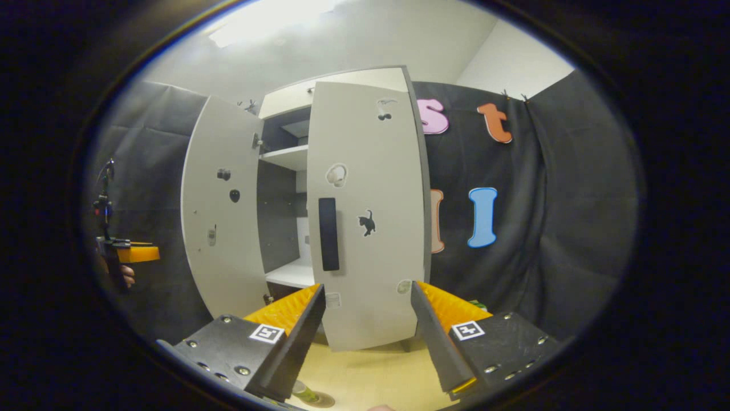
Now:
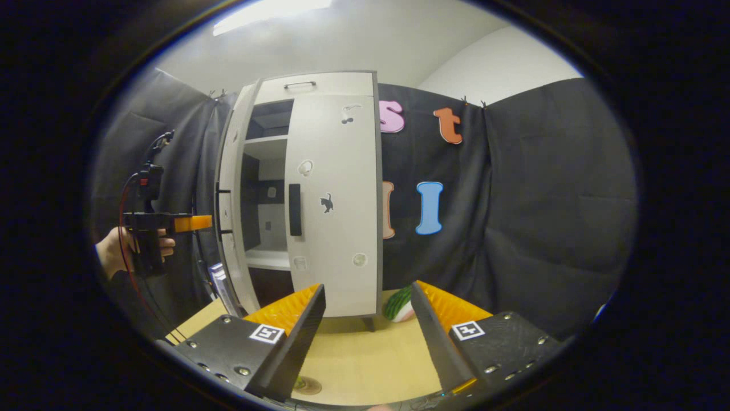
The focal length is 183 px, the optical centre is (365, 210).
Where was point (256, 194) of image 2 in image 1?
[293, 207]
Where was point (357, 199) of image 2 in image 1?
[401, 214]
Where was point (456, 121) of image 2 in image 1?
[502, 117]
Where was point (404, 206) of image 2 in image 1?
[456, 217]
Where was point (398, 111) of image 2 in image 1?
[439, 109]
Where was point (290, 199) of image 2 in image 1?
[320, 215]
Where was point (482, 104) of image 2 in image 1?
[523, 97]
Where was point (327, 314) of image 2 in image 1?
[361, 337]
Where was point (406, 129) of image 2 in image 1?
[451, 130]
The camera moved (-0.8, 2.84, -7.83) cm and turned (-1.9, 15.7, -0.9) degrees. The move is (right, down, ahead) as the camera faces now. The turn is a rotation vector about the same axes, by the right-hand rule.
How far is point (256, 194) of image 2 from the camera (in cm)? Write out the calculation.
In image 1: (293, 207)
Lens distortion: too large to triangulate
Depth by eye ≈ 67.5 cm
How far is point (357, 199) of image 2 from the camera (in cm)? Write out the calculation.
In image 1: (401, 214)
Lens distortion: small
With the camera's turn undone = (401, 214) rotated by (1.9, -15.7, 0.9) degrees = (350, 208)
Parallax in y = 208 - 199 = 9 px, too small to triangulate
Depth by eye ≈ 46.3 cm
